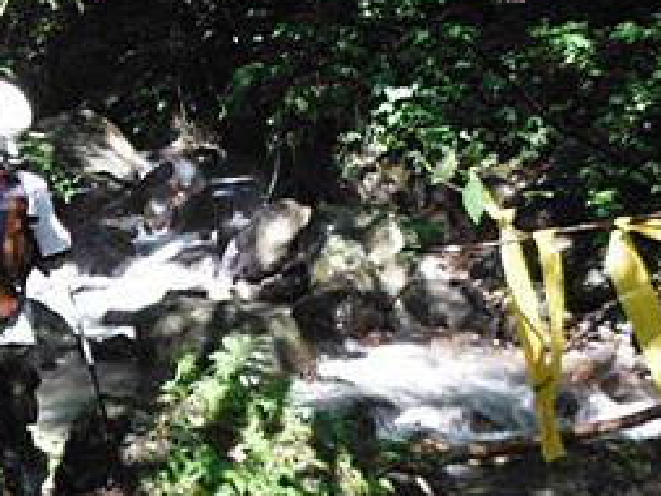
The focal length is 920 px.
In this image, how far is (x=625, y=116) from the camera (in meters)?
9.61

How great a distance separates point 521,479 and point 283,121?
742 cm

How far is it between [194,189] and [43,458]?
29.1ft

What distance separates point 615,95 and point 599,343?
8.76 ft

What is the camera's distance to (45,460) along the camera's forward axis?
5.40m

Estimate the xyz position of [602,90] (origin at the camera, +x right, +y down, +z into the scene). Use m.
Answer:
(3.17, -1.86, 10.75)

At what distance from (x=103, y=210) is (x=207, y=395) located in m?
8.15

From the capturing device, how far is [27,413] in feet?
15.9

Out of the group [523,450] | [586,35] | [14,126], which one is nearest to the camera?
[14,126]

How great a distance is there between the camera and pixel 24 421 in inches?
191

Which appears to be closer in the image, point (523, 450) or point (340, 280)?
point (523, 450)

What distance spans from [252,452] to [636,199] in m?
5.98

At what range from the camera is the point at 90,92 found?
16904 mm

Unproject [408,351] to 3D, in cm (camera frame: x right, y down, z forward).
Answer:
(82, 107, 992)

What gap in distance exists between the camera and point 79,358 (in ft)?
29.6

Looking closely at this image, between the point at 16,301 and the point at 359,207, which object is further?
the point at 359,207

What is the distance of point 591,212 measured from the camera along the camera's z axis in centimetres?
996

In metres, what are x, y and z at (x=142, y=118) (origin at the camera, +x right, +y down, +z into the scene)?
(-3.29, -2.27, 15.88)

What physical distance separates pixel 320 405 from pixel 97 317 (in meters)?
3.56

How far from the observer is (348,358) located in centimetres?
975

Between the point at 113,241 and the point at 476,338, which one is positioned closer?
the point at 476,338

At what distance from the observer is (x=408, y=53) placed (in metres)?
11.9

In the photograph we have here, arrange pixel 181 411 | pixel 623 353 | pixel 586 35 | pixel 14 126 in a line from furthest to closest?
1. pixel 586 35
2. pixel 623 353
3. pixel 181 411
4. pixel 14 126
